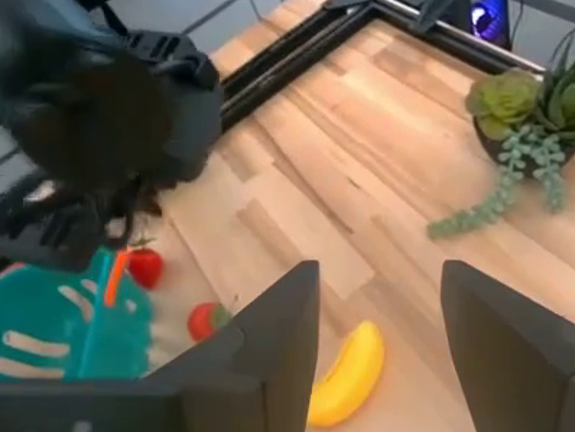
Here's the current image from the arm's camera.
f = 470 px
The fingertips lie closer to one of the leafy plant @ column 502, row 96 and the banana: the banana.
